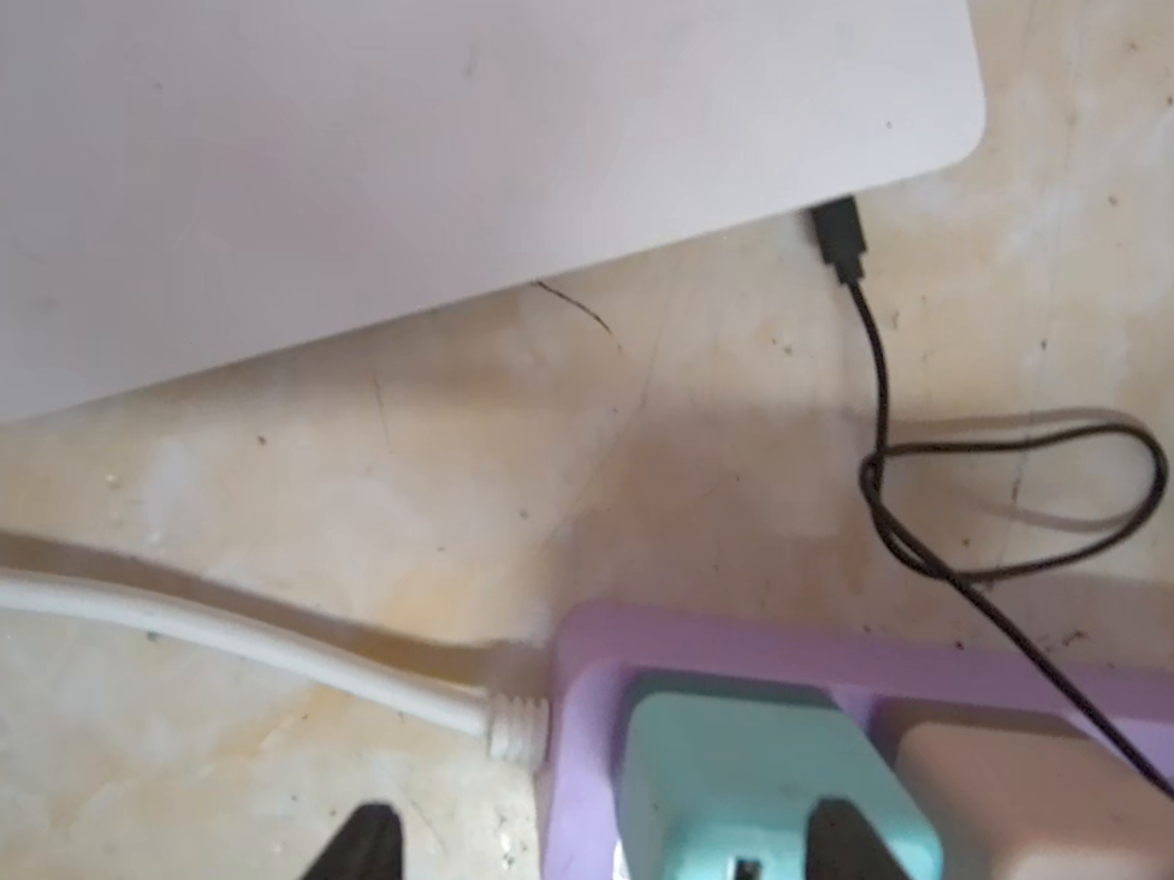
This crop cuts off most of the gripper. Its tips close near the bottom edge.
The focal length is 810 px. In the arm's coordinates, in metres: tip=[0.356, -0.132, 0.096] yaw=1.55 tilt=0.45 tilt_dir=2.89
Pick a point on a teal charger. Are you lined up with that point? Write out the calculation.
Teal charger: at (734, 760)
Spot straight below the gripper: (558, 654)
Gap right in the image ≈ 0.023 m
Gap up in the image ≈ -0.003 m
Image right, in the arm's axes = (cos(yaw), sin(yaw)) = (cos(1.55), sin(1.55)) = (0.021, 1.000)
Image up, in the arm's axes = (-sin(yaw), cos(yaw)) = (-1.000, 0.021)
Move = gap right · image right + gap up · image up = 0.023 · (0.021, 1.000) + (-0.003) · (-1.000, 0.021) = (0.003, 0.023) m
Target = tip + move = (0.356, -0.132) + (0.003, 0.023) = (0.359, -0.109) m
Distance to move = √(0.003² + 0.023²) = 0.023 m
Lined up (within 0.02 m)? 0.023 ≥ 0.02, so no
